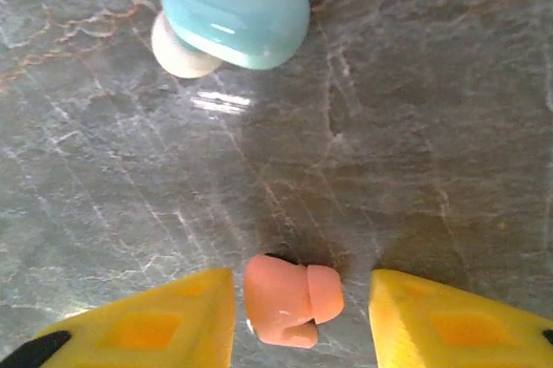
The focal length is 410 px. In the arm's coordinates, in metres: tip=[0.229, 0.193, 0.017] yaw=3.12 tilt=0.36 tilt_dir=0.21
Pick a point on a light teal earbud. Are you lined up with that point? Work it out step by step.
Light teal earbud: at (236, 7)
Where the gripper would land: (303, 287)
Gap right in the image: about -0.005 m
Gap up in the image: about 0.065 m
Image right, in the arm's axes = (cos(yaw), sin(yaw)) = (cos(3.12), sin(3.12)) = (-1.000, 0.022)
Image up, in the arm's axes = (-sin(yaw), cos(yaw)) = (-0.022, -1.000)
Move = gap right * image right + gap up * image up = -0.005 * (-1.000, 0.022) + 0.065 * (-0.022, -1.000) = (0.004, -0.065) m
Target = tip + move = (0.229, 0.193) + (0.004, -0.065) = (0.233, 0.128) m
Length of the move = sqrt(0.004^2 + (-0.065)^2) = 0.065 m
Lined up (within 0.02 m)? 0.065 >= 0.02, so no
